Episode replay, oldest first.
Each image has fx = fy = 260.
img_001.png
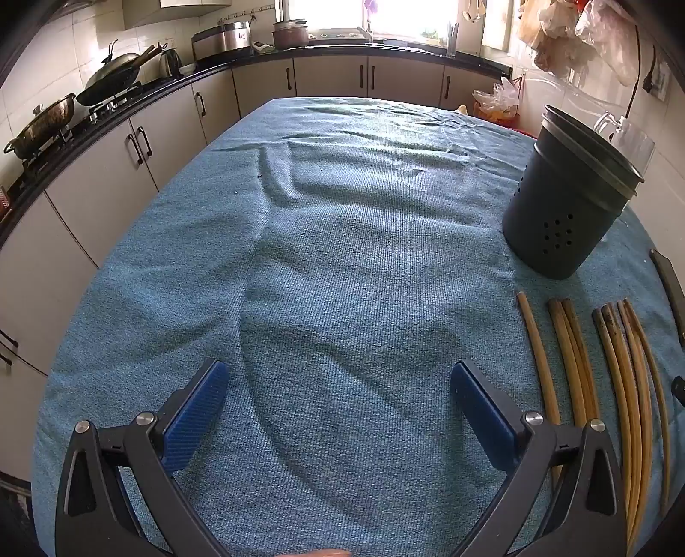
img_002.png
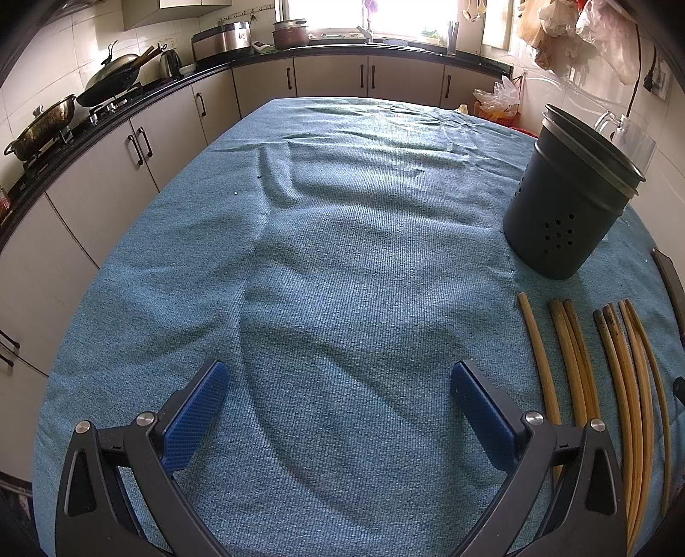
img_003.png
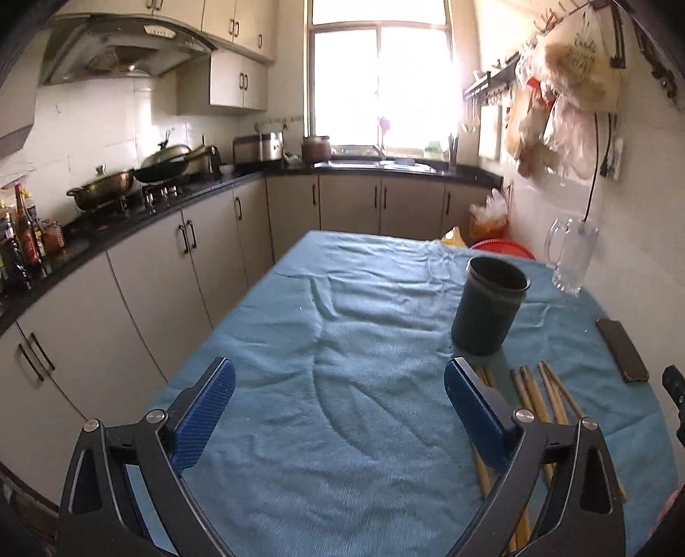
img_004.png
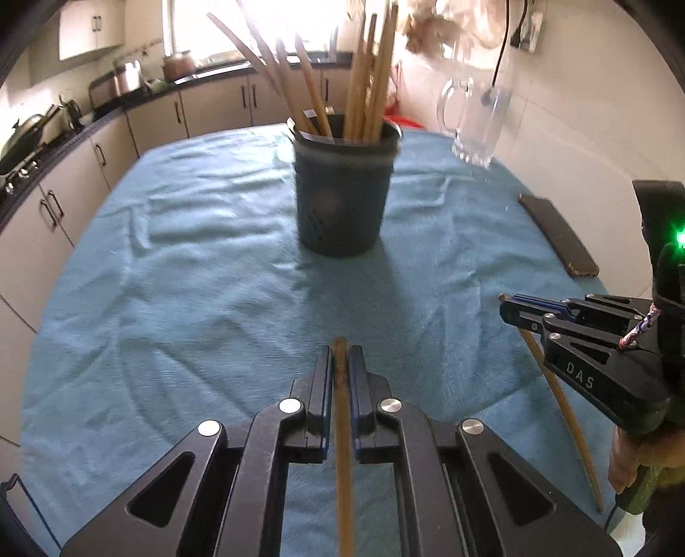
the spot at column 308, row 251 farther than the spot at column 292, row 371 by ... 6.4 centimetres
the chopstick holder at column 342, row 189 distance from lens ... 16.7 centimetres
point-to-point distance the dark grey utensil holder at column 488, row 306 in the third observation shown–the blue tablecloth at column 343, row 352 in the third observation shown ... 17.4 centimetres
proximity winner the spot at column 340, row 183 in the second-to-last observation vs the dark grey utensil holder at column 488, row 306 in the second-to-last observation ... the dark grey utensil holder at column 488, row 306 in the second-to-last observation
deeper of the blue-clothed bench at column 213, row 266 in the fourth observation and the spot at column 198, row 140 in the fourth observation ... the spot at column 198, row 140 in the fourth observation
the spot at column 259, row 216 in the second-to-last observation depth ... 155.0 centimetres
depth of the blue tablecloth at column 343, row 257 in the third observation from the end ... 15.1 centimetres
